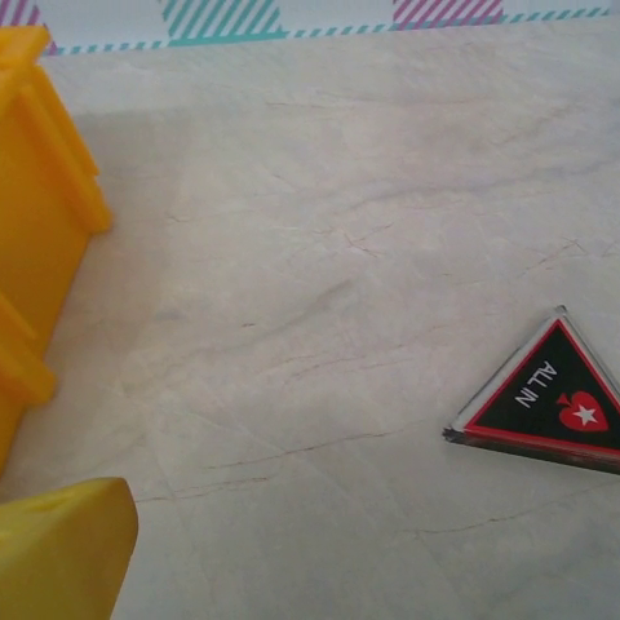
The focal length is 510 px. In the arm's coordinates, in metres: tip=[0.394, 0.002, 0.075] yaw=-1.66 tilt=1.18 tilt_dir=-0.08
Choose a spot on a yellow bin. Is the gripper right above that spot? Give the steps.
Yellow bin: at (38, 206)
Where the gripper would land: (389, 587)
Offset right in the image ≈ -0.134 m
Offset up in the image ≈ 0.124 m
Image right, in the arm's axes = (cos(yaw), sin(yaw)) = (cos(-1.66), sin(-1.66)) = (-0.089, -0.996)
Image up, in the arm's axes = (-sin(yaw), cos(yaw)) = (0.996, -0.089)
Move = offset right × image right + offset up × image up = -0.134 × (-0.089, -0.996) + 0.124 × (0.996, -0.089) = (0.135, 0.122) m
New position = tip + move = (0.394, 0.002) + (0.135, 0.122) = (0.529, 0.124) m
Length of the move = √(0.135² + 0.122²) = 0.182 m
Lined up (within 0.02 m)? 0.182 ≥ 0.02, so no
